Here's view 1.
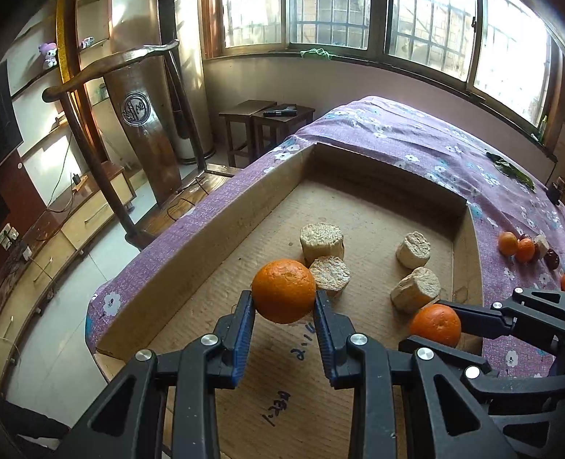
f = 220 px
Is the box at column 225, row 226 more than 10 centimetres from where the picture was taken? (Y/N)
Y.

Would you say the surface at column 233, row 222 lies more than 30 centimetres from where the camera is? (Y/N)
N.

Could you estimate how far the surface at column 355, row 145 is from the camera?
Close to 33.0 centimetres.

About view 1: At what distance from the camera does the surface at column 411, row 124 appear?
Depth: 45.8 centimetres.

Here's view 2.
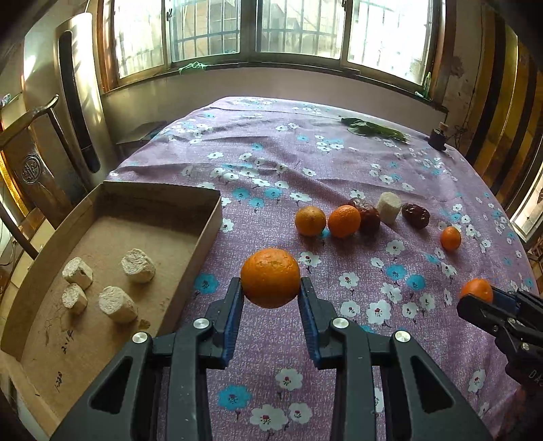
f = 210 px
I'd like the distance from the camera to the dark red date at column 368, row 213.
21.1 centimetres, roughly.

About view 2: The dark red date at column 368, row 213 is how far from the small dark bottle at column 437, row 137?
Best guess: 54.9 centimetres.

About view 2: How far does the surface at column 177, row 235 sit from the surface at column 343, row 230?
Best guess: 17.6 centimetres.

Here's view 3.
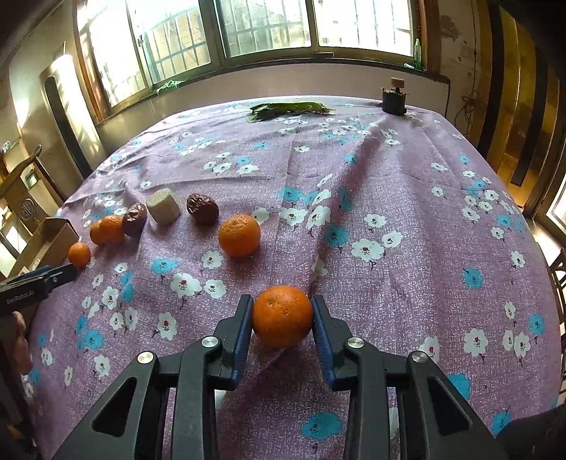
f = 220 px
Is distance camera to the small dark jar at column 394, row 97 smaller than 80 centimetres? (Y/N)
Y.

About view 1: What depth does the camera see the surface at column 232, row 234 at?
Depth: 18.2 centimetres.

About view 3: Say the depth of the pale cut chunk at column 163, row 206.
That's 20.2 centimetres.

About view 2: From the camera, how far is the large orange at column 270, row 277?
That's 10.5 centimetres.

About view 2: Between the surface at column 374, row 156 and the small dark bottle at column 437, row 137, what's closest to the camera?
It looks like the surface at column 374, row 156 is nearer.

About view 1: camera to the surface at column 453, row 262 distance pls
Looks like 17.7 centimetres.

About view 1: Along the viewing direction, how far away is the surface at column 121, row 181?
Estimated at 118.3 centimetres.

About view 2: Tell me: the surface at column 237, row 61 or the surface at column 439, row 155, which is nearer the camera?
That would be the surface at column 439, row 155.

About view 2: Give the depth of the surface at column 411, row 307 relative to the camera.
That's 16.2 centimetres.

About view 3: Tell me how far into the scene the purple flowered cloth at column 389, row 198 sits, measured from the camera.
19.4 centimetres from the camera.

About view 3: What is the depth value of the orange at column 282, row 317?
10.0 centimetres or so.

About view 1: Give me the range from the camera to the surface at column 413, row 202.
23.2 centimetres.

